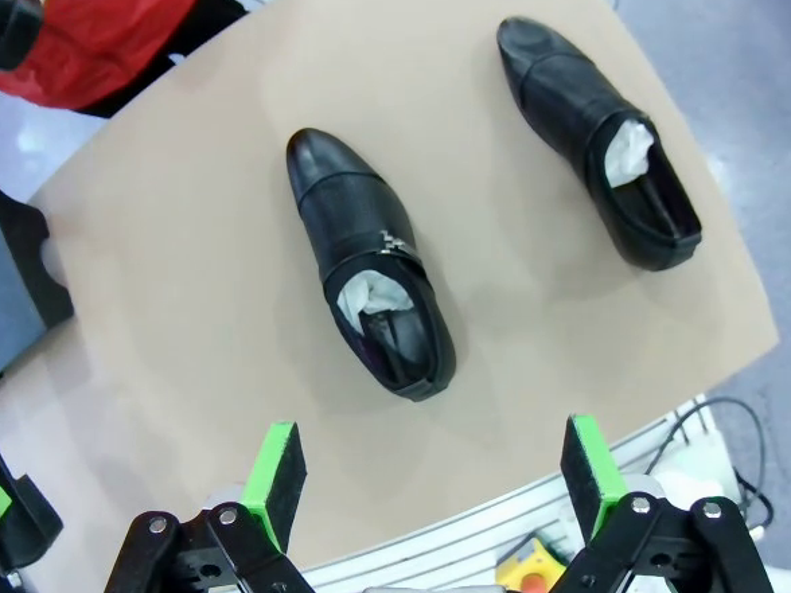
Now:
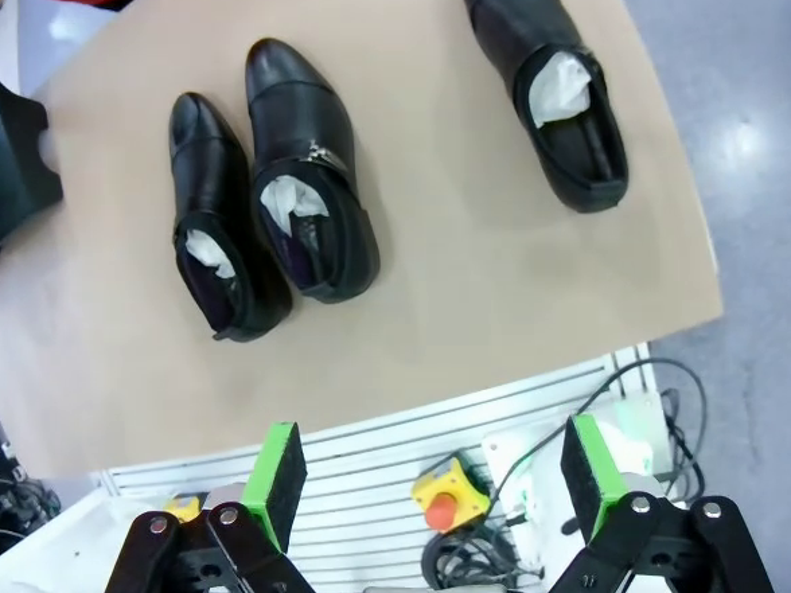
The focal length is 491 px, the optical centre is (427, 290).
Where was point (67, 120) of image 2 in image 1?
[71, 227]
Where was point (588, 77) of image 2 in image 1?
[651, 140]
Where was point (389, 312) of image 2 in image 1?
[469, 402]
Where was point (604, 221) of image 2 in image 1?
[669, 277]
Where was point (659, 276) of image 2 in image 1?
[721, 319]
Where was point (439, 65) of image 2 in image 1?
[488, 144]
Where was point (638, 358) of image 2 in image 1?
[696, 403]
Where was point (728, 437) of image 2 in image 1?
[755, 466]
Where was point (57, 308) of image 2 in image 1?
[76, 435]
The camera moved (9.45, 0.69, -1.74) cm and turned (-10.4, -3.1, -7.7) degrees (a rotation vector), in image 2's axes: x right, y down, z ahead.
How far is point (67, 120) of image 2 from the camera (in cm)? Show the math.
Same point in image 1: (71, 227)
Lens distortion: too large to triangulate
Estimated depth ≈ 52.8 cm
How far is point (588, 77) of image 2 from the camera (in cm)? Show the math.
Same point in image 1: (651, 140)
Lens distortion: too large to triangulate
Estimated depth ≈ 33.5 cm
